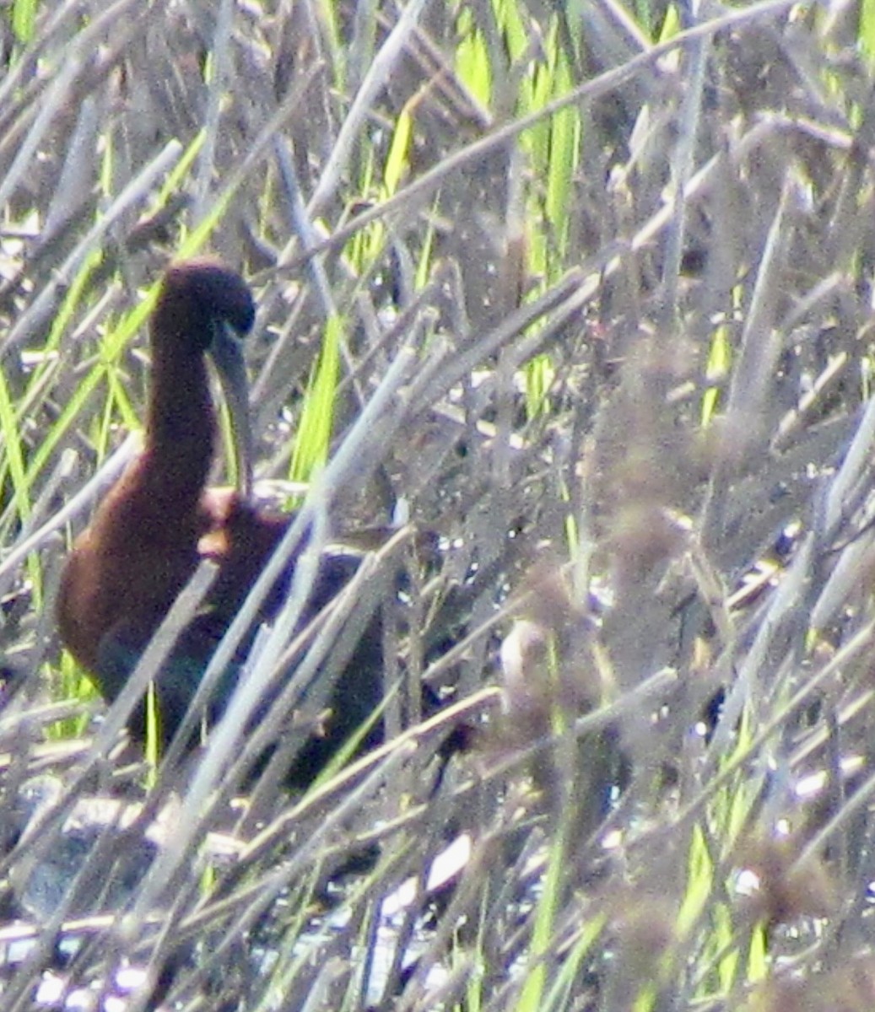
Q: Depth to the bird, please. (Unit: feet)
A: 8.2
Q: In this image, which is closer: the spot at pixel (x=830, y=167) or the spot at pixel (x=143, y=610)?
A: spot at pixel (x=830, y=167)
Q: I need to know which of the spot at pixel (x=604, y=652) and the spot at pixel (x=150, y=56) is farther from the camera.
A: spot at pixel (x=150, y=56)
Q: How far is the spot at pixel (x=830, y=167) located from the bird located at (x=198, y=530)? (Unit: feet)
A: 2.0
